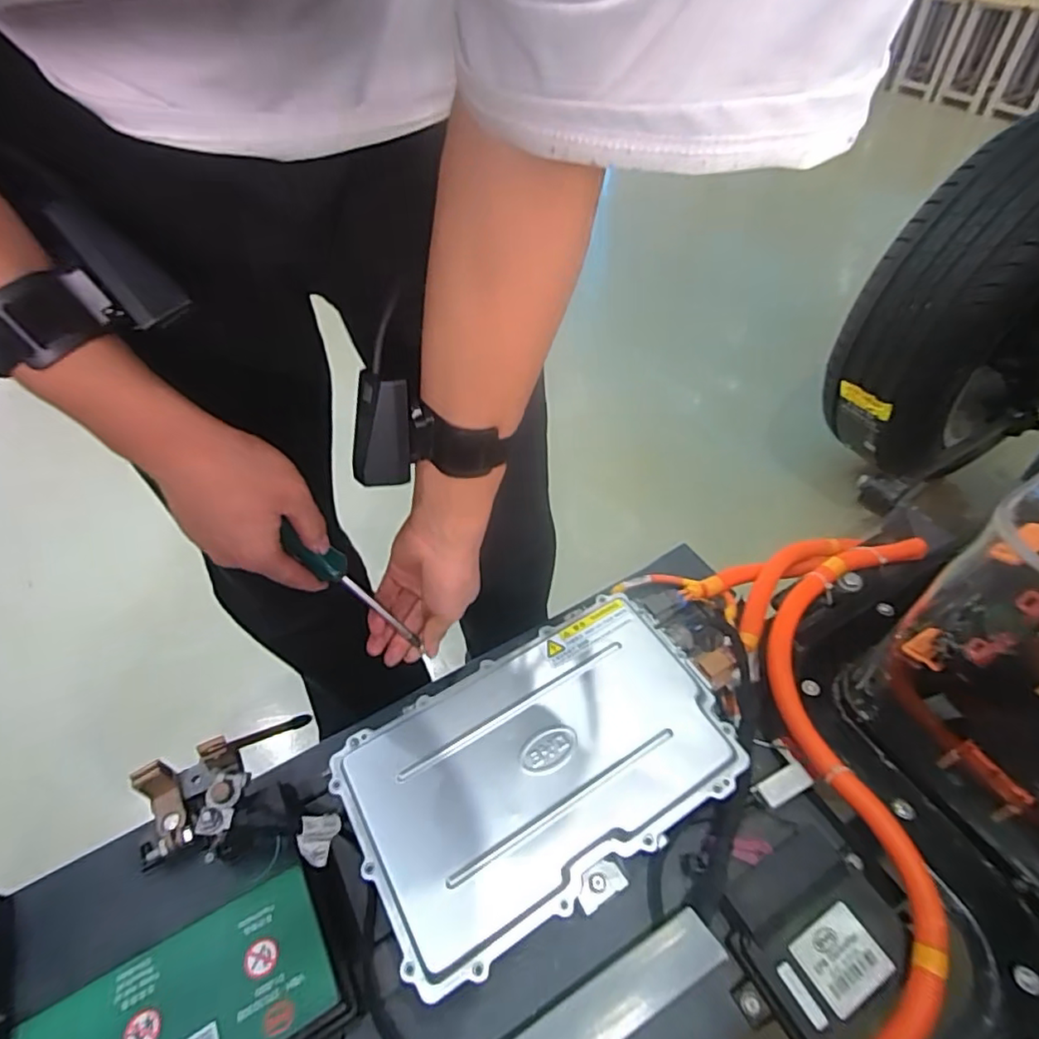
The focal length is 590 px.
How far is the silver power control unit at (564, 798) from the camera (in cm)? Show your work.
Endpoints: (366, 880), (708, 681)
Real size ≈ 35.5 cm
Size in the image = sqrt((708 - 366)^2 + (880 - 681)^2) = 396 px
Depth = focal length * real size / size in the image = 590 * 35.5 / 396 = 52.9 cm
